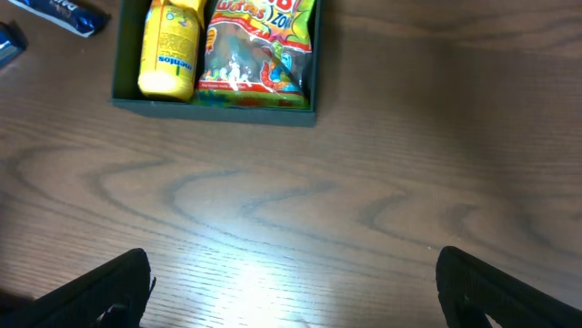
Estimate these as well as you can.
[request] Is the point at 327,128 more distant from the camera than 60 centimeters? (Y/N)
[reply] N
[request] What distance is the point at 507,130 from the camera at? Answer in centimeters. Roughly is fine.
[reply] Approx. 33 centimeters
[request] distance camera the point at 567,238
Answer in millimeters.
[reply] Approx. 321 millimeters
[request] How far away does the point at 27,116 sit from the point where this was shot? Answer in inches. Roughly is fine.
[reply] Approx. 15 inches
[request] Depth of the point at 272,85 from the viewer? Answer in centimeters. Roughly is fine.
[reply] Approx. 31 centimeters
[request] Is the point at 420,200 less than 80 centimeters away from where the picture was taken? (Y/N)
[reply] Y
